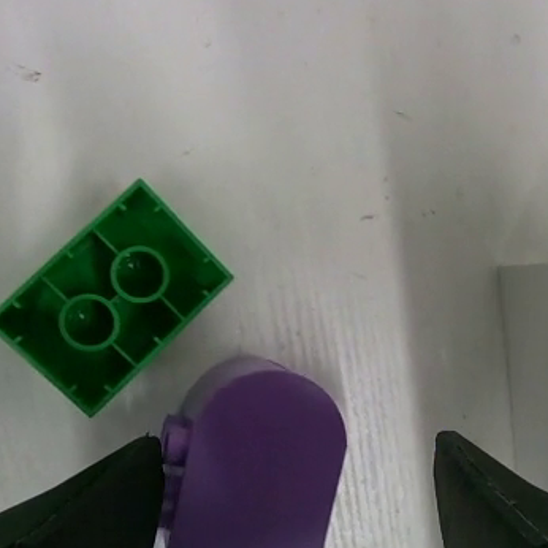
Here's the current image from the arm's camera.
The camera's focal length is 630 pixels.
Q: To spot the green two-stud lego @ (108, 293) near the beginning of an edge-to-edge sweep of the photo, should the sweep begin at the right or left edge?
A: left
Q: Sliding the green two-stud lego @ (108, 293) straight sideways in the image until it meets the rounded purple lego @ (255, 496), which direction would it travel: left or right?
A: right
